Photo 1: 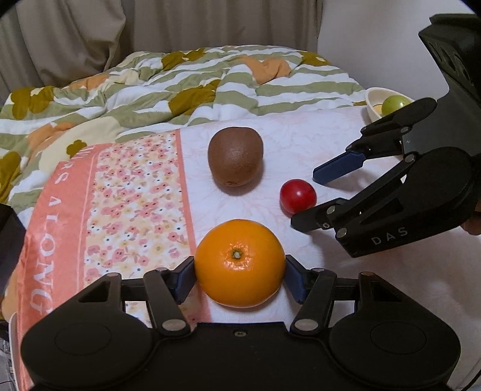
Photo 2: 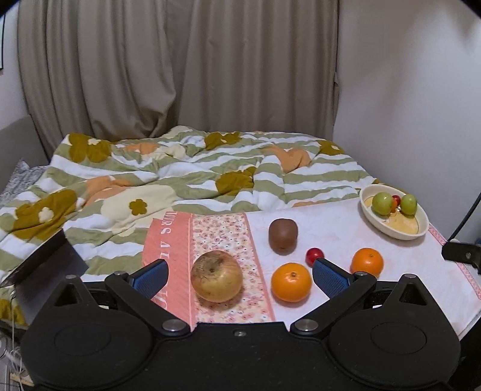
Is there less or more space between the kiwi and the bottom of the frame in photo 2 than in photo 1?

Less

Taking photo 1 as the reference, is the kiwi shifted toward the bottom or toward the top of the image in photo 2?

Toward the bottom

